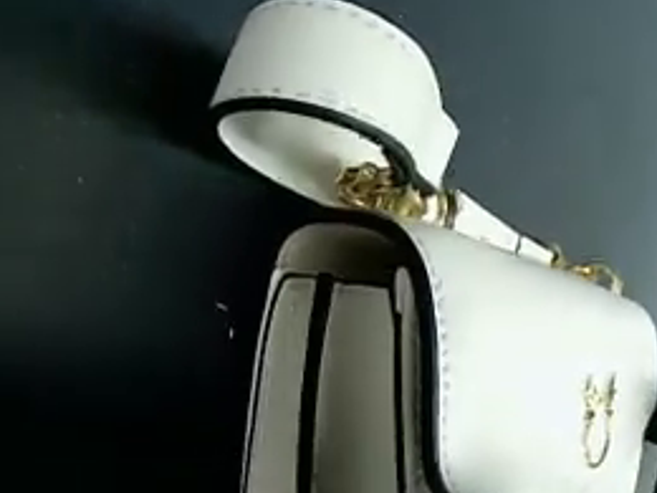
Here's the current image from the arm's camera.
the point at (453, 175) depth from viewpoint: 19 centimeters
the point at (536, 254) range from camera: 23 centimeters
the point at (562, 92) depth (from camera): 25 centimeters
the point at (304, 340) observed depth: 11 centimeters
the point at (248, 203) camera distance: 13 centimeters
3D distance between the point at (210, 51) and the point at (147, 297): 6 centimeters
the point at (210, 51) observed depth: 12 centimeters
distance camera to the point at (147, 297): 11 centimeters
